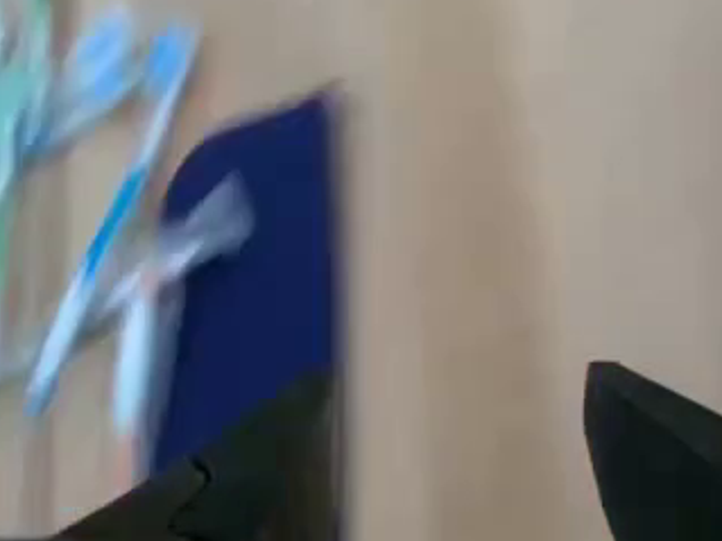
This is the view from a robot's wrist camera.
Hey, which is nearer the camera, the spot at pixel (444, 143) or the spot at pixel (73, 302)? the spot at pixel (444, 143)
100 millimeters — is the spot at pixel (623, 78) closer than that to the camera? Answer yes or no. no
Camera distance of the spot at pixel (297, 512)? approximately 79 millimeters
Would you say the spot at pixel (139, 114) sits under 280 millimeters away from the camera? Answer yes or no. no
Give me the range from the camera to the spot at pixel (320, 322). approximately 271 millimeters
